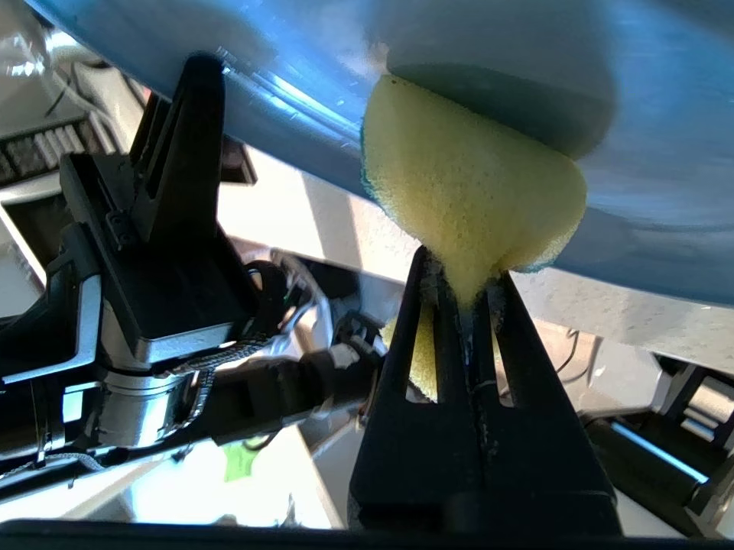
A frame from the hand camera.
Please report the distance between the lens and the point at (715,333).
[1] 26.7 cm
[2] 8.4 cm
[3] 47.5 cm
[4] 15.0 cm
1
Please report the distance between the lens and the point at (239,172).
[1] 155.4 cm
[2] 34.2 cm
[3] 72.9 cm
3
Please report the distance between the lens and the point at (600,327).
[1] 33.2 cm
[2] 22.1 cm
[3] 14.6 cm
1
